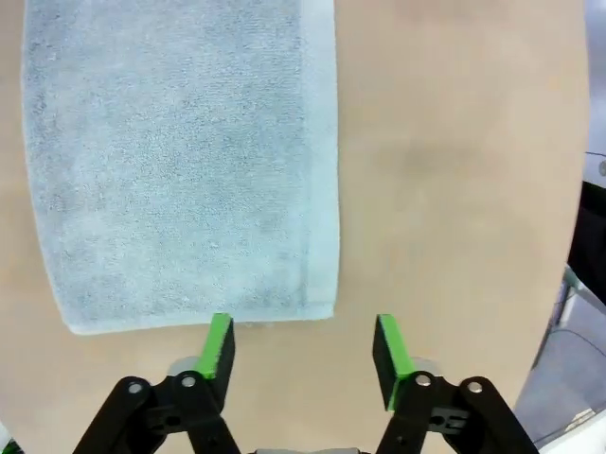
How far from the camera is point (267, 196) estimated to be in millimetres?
186

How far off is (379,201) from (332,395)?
0.15 m

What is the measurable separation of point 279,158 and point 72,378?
0.795ft

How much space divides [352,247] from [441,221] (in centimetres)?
5.9

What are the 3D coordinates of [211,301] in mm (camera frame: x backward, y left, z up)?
(-204, 57, -41)

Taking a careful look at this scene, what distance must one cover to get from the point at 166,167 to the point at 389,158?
0.12 m

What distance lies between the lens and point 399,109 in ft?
0.58

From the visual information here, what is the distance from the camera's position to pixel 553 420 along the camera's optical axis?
1403mm

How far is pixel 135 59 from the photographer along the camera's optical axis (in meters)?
0.15

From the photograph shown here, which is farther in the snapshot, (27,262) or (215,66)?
(27,262)

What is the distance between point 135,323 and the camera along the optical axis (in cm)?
20.5

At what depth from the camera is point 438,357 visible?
0.24m

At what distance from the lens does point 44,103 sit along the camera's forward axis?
0.15 meters

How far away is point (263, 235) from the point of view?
193 mm

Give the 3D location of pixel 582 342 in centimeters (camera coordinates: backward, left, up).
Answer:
(-153.6, -172.8, -67.3)

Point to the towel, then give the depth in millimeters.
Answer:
(181,161), 174 millimeters

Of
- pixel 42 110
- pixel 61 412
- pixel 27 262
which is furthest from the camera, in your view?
pixel 61 412

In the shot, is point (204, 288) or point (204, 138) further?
point (204, 288)
